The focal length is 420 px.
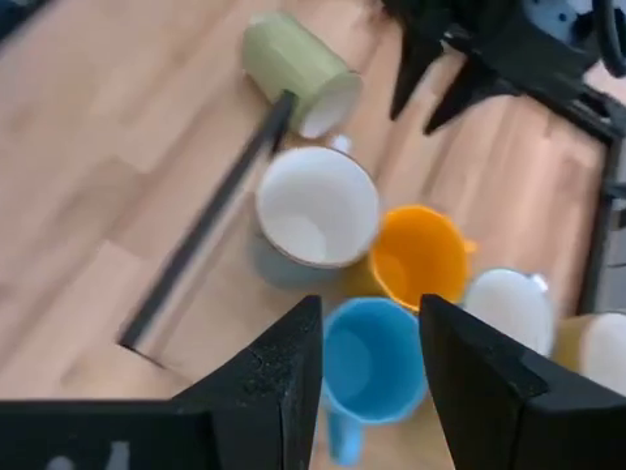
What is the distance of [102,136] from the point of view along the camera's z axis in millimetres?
451

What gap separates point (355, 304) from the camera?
0.31m

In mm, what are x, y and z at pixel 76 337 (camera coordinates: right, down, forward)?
(-211, 92, 387)

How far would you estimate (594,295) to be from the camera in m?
0.53

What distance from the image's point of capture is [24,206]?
0.41m

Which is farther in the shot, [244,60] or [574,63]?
[244,60]

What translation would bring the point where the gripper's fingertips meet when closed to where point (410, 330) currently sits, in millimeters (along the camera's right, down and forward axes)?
(60, 56, 219)

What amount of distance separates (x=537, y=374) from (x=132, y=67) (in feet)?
1.74

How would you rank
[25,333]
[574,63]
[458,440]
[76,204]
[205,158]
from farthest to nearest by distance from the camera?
1. [205,158]
2. [76,204]
3. [25,333]
4. [574,63]
5. [458,440]

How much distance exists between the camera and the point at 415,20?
0.27m

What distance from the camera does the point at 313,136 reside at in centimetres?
50.7

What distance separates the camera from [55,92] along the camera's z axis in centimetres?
45.5

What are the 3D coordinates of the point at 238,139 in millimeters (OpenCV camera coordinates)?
(-85, -109, 490)

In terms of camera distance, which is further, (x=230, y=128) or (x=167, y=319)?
(x=230, y=128)

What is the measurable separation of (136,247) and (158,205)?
0.159ft

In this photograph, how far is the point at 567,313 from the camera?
1.744ft

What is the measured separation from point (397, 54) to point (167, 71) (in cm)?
31.2

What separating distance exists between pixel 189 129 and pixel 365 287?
0.27 meters

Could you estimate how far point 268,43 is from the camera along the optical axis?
0.45 m

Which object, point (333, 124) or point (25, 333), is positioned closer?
point (25, 333)

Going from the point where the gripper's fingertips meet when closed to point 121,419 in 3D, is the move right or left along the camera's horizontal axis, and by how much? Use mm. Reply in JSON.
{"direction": "left", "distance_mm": 32}

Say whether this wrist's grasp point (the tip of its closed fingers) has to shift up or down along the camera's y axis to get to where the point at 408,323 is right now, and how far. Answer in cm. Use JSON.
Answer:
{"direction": "down", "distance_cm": 4.9}

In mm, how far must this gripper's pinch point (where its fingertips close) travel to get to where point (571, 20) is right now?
232

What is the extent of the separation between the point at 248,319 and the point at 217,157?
191mm

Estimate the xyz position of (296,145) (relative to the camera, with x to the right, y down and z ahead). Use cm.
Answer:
(-1.9, -10.6, 50.5)

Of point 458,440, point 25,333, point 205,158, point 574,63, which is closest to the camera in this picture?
point 458,440

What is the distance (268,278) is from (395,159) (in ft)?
0.79
